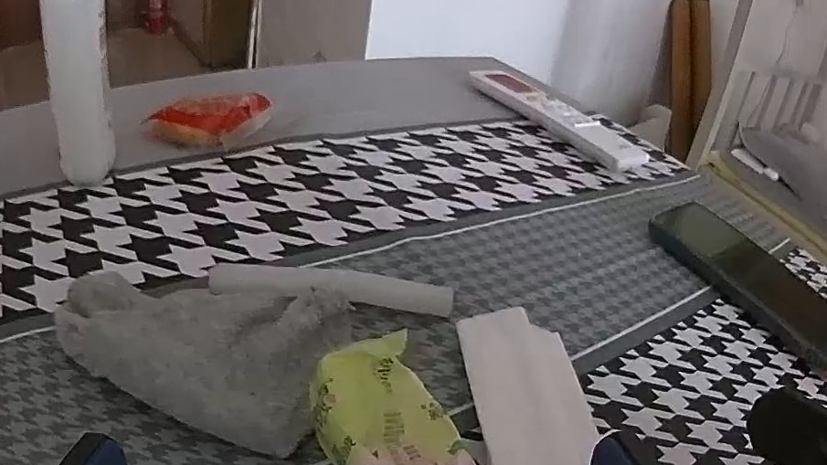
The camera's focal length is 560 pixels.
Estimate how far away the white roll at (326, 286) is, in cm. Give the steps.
True size ≈ 10.9 cm
Edges: (209, 274), (454, 299)
Apparent size = sqrt((454 - 209)^2 + (299 - 274)^2) = 246 px
Distance = focal length * true size / apparent size = 560 * 10.9 / 246 = 24.8 cm
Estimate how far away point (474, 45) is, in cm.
151.1
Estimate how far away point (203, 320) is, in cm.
20.7
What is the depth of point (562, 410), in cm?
20.4
